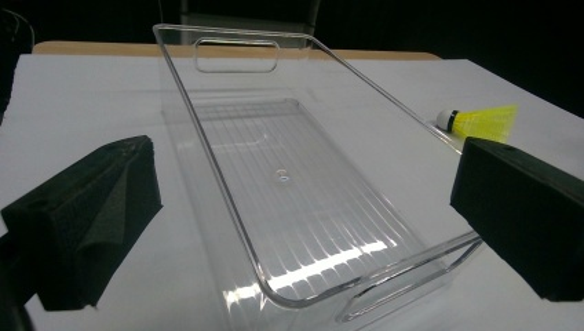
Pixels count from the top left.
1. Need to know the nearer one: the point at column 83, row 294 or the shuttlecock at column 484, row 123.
It's the point at column 83, row 294.
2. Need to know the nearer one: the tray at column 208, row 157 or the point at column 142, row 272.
It's the tray at column 208, row 157.
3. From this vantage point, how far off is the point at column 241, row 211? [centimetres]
21.4 cm, roughly.
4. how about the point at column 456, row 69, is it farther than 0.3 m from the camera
yep
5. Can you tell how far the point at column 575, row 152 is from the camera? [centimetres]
Around 42.7 cm.
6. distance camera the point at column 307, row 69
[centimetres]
Somewhere near 32.6 cm.
